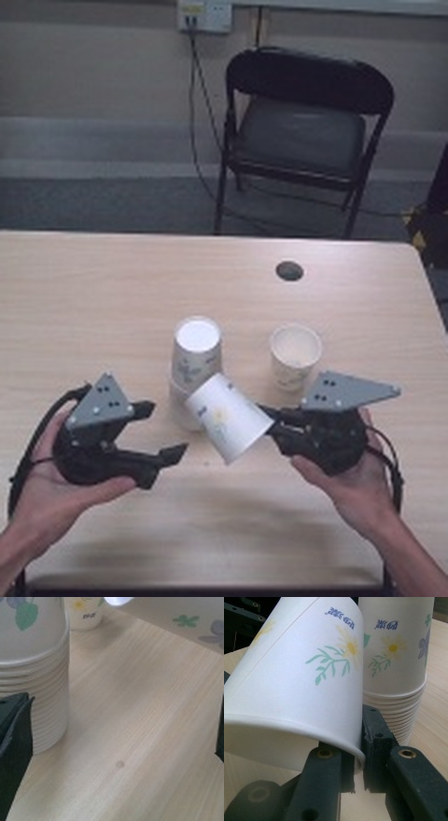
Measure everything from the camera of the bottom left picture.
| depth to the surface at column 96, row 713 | 25.3 centimetres |
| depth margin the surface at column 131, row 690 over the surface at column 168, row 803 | 6.0 centimetres |
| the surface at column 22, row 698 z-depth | 10.1 centimetres |
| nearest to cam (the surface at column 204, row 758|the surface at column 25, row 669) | the surface at column 25, row 669 |
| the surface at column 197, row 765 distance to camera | 23.6 centimetres |
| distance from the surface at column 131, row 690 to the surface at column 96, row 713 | 4.4 centimetres |
